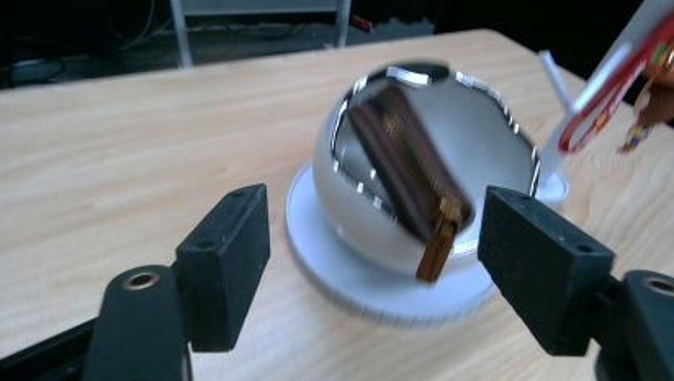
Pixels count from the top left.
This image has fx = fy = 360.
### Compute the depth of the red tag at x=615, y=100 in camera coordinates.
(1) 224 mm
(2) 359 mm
1

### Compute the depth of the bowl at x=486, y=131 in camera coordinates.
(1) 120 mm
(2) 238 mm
2

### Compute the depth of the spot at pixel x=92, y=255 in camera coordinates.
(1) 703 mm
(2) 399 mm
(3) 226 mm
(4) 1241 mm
3

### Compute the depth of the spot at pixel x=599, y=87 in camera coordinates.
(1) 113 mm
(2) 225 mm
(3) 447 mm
2

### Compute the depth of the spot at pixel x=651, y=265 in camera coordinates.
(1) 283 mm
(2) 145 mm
1

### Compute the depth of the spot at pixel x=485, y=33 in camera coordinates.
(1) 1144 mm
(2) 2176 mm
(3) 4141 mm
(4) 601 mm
4

